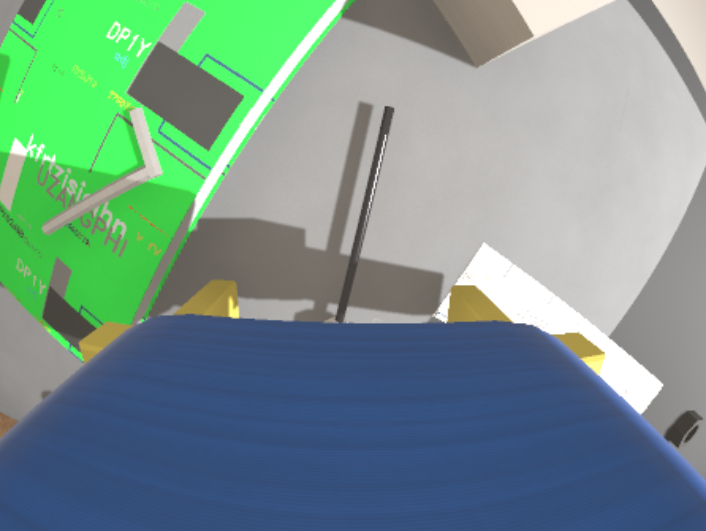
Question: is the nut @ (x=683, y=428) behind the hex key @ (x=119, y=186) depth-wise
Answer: Yes

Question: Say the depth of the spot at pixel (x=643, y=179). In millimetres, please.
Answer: ~130 millimetres

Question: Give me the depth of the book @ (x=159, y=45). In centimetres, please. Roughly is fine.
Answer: ~9 centimetres

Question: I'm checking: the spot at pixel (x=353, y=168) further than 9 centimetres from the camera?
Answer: Yes

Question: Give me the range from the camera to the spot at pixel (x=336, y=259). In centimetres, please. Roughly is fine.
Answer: ~13 centimetres

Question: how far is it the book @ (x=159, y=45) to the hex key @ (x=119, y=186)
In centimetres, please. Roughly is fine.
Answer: ~5 centimetres

